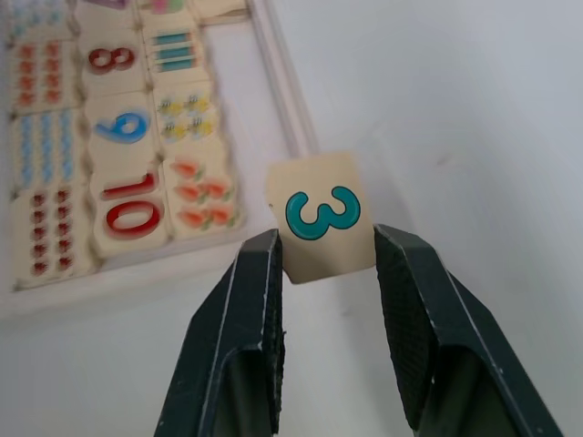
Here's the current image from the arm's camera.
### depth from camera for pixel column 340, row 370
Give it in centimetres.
13.0 cm

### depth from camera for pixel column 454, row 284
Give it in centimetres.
6.9 cm

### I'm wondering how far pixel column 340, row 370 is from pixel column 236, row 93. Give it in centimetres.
12.5 cm

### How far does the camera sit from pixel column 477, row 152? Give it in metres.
0.166 m

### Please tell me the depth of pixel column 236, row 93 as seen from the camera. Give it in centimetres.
16.2 cm

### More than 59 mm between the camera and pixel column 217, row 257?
Yep

